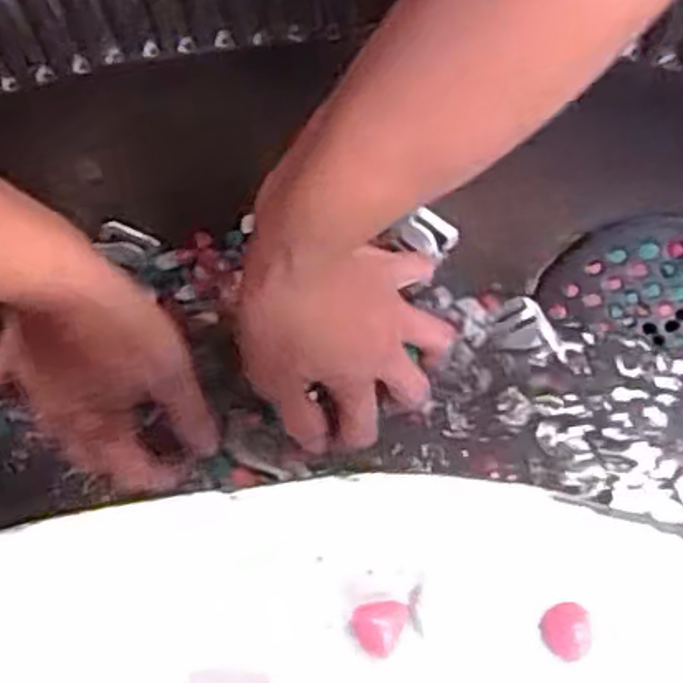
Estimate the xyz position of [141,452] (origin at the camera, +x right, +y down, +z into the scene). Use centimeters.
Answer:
(-9.3, 5.1, 44.5)

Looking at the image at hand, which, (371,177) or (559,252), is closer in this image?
(371,177)

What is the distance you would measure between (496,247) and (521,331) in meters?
0.045

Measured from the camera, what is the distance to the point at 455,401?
0.485 m

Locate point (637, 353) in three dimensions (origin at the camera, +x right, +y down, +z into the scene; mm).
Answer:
(149, 6, 484)

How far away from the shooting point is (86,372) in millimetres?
393

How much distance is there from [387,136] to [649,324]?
23.0 centimetres

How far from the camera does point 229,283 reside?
1.582 ft

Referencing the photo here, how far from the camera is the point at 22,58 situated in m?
0.376

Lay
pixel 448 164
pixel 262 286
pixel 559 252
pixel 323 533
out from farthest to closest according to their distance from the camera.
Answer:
pixel 559 252, pixel 262 286, pixel 448 164, pixel 323 533

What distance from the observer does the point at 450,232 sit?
19.13 inches

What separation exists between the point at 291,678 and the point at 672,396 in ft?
1.164

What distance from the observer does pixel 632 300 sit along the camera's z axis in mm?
478

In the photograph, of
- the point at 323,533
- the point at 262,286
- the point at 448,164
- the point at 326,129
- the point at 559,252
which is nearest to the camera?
the point at 323,533

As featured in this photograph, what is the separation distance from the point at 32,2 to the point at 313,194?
0.126m

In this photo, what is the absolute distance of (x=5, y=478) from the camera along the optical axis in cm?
47.2

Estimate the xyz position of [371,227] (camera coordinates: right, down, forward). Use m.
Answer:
(0.011, -0.041, 0.342)

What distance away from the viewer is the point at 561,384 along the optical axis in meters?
0.488

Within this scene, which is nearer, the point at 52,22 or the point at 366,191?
the point at 366,191

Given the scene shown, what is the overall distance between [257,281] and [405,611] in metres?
0.229

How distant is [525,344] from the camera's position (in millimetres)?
490

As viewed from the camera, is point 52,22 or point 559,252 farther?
point 559,252

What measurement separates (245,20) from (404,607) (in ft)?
0.890
